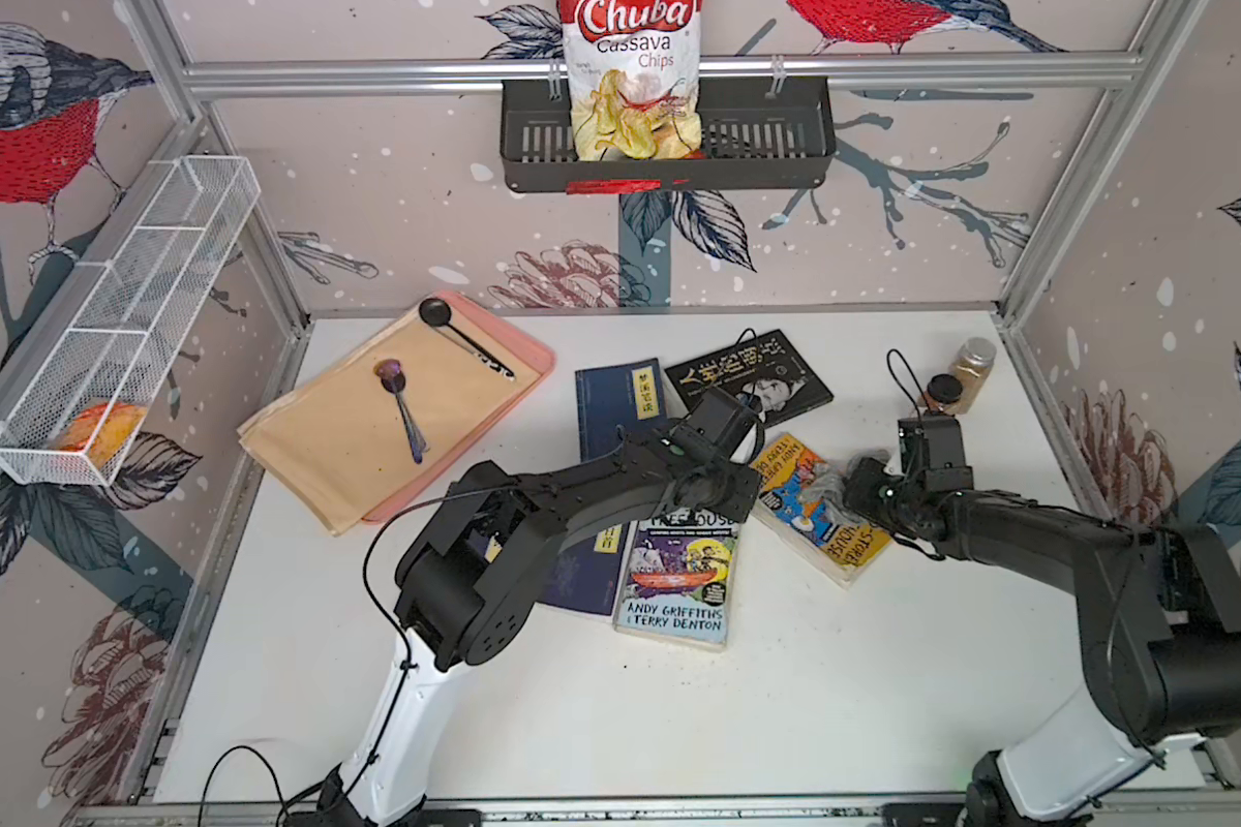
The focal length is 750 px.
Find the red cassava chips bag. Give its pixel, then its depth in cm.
(636, 49), 83.0 cm
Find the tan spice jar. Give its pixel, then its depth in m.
(971, 363), 1.032 m
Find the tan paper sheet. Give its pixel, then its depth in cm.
(337, 443), 106.8 cm
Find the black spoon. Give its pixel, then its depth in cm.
(435, 312), 122.0 cm
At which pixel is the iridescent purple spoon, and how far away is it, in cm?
(390, 371), 114.6 cm
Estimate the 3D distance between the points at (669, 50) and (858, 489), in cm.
54.8
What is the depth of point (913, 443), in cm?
79.5
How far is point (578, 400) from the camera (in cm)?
111.0
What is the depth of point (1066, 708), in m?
0.57
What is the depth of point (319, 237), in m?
1.18
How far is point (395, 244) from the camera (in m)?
1.19
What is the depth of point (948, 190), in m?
1.14
